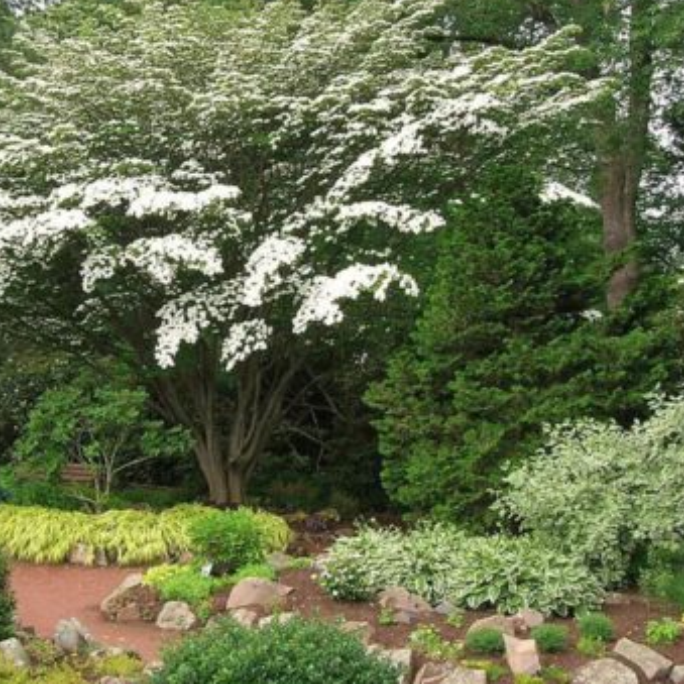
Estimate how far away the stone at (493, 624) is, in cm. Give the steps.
Endpoints: (466, 629), (527, 629)
True size ≈ 34.7 cm
Apparent size = 527 - 466 = 61 px
Focal length ≈ 1090 px
Depth = focal length · true size / apparent size = 1090 · 34.7 / 61 = 620.0 cm
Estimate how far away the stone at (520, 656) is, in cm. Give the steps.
Endpoints: (518, 637), (518, 677)
True size ≈ 21.0 cm
Apparent size = 677 - 637 = 40 px
Depth = focal length · true size / apparent size = 1090 · 21.0 / 40 = 572.2 cm
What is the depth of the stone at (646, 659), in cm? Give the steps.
Endpoints: (615, 643), (667, 675)
True size ≈ 32.3 cm
Apparent size = √((667 - 615)² + (675 - 643)²) = 61 px
Depth = focal length · true size / apparent size = 1090 · 32.3 / 61 = 577.2 cm
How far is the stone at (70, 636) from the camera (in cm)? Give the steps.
Endpoints: (51, 636), (92, 636)
True size ≈ 23.1 cm
Apparent size = 92 - 51 = 41 px
Depth = focal length · true size / apparent size = 1090 · 23.1 / 41 = 614.1 cm
